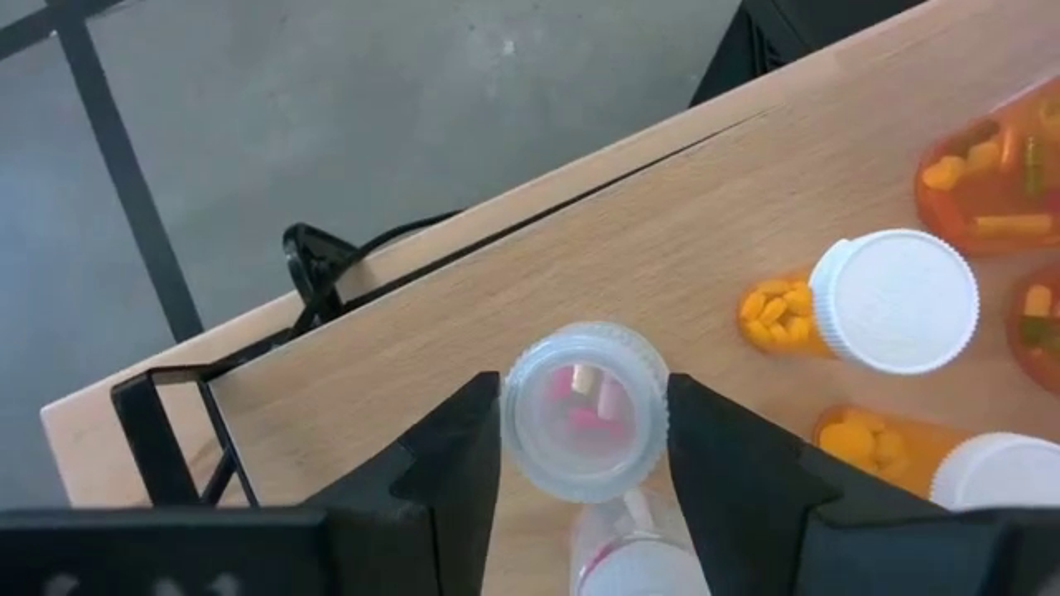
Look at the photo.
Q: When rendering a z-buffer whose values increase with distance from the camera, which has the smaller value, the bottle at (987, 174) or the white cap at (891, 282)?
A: the white cap
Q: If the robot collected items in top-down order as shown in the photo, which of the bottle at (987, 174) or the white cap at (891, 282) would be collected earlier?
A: the bottle
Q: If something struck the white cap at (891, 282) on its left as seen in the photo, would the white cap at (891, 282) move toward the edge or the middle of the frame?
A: the edge
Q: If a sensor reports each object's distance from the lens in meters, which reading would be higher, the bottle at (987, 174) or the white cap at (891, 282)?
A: the bottle
